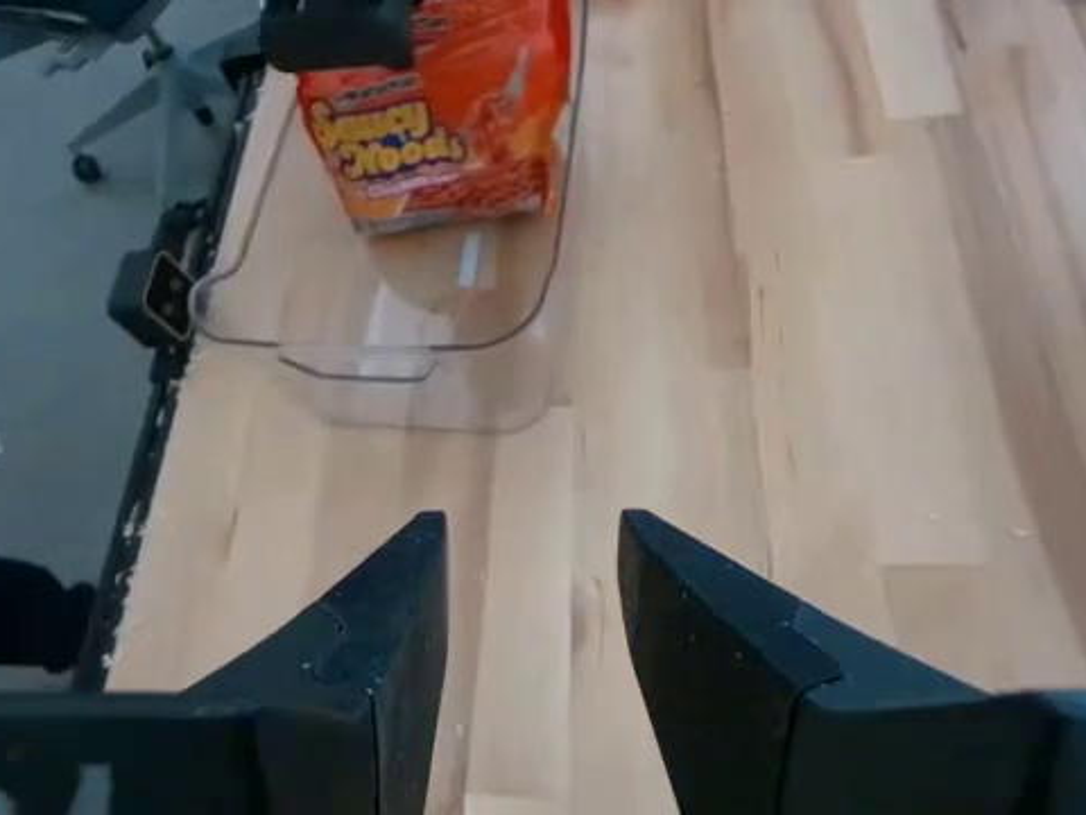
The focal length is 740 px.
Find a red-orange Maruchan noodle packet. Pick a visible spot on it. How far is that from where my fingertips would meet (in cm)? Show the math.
Where the fingertips would meet: pixel (540, 538), depth: about 10.9 cm
Red-orange Maruchan noodle packet: pixel (435, 143), depth: about 40.4 cm
Forward = object depth - fingertip depth = 40.4 - 10.9 = 29.5 cm
Right of the fingertips: about -2.9 cm
Down from the fingertips: about -16.8 cm
Straight-line distance = sqrt(forward^2 + right^2 + down^2) = sqrt(29.5^2 + (-2.9)^2 + (-16.8)^2) = 34.1 cm
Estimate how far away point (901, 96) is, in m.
0.442
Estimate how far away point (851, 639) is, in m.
0.067
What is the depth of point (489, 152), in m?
0.411
